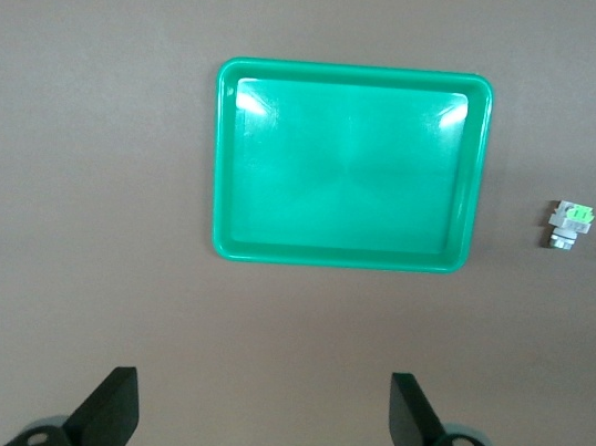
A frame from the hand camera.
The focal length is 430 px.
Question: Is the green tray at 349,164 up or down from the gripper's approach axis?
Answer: up

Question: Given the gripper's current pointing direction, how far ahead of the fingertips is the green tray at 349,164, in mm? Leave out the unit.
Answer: 407

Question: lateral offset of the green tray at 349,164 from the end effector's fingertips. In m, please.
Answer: right: 0.085

